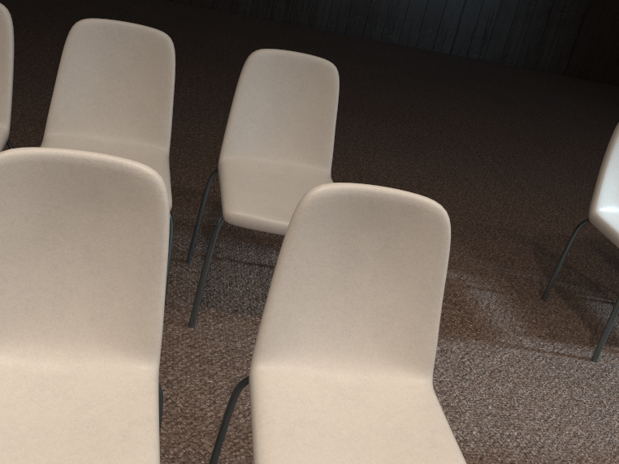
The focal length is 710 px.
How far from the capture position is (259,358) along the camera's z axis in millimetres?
1648

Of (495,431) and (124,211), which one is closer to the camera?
(124,211)

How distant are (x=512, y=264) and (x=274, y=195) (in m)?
1.51

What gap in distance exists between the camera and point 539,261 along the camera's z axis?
360 centimetres

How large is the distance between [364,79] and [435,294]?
466cm

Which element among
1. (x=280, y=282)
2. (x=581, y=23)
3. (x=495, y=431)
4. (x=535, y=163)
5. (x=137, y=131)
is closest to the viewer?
(x=280, y=282)

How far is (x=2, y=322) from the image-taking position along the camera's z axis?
150cm

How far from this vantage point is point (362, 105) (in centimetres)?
538

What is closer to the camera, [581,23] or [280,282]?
[280,282]

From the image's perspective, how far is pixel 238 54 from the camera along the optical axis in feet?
19.3

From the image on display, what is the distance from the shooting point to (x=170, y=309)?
8.45 feet

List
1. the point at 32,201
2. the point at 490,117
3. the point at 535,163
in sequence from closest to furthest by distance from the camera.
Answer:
the point at 32,201, the point at 535,163, the point at 490,117

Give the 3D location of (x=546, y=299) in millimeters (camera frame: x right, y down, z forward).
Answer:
(1061, 298, 3262)

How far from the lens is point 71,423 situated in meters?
1.42

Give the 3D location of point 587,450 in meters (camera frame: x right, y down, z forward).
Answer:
(0.90, 0.70, 2.42)

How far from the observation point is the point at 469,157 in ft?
15.8

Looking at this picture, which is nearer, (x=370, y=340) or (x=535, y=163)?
(x=370, y=340)

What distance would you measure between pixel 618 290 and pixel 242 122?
2069 millimetres

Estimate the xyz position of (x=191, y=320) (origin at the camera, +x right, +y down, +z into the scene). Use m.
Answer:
(-0.40, 0.29, 2.50)

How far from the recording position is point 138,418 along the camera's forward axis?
1.44 metres

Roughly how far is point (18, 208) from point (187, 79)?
12.2ft

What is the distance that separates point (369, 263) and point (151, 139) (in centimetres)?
121

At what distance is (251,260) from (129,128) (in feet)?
2.52
